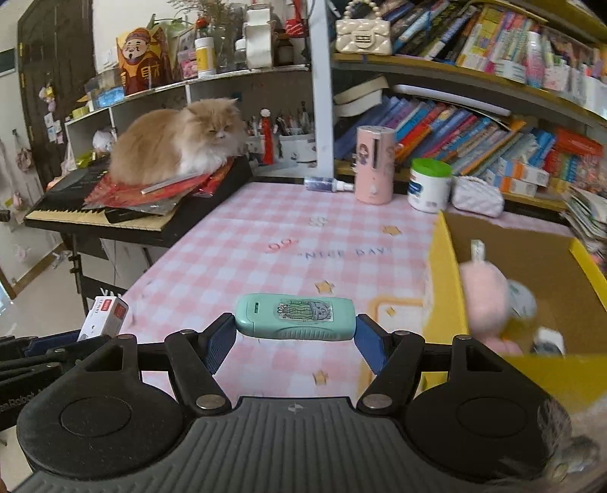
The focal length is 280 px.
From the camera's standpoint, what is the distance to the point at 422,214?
557 mm

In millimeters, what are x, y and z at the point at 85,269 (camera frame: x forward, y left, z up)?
(1753, 1585, -135)

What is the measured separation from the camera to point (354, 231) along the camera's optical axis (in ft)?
1.683

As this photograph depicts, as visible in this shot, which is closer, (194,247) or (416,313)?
(416,313)

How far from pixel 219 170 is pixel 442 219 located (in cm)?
54.0

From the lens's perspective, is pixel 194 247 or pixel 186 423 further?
pixel 194 247

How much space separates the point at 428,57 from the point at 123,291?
1.264 meters

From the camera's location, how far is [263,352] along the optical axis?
1.010ft

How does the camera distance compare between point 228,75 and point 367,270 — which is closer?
point 367,270

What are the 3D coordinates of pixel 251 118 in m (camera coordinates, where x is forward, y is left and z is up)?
(0.932, 0.147, 0.476)

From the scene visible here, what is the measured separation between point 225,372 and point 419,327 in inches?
9.24

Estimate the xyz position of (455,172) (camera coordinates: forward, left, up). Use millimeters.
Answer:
(642, -430, 209)

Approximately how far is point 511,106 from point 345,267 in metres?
0.675

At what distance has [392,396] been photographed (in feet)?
0.190

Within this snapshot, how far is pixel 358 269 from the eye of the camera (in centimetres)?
41.9

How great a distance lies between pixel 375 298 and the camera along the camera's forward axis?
1.203ft

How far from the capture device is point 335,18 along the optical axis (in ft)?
1.618

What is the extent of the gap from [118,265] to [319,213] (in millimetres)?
1239

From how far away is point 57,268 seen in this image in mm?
1785

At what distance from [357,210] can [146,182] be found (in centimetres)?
50.7

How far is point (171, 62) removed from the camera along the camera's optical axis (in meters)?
0.745

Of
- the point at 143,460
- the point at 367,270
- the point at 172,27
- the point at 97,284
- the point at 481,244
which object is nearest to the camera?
the point at 143,460

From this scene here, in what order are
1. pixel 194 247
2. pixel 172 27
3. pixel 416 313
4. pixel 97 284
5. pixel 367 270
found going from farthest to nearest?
pixel 97 284
pixel 172 27
pixel 194 247
pixel 367 270
pixel 416 313
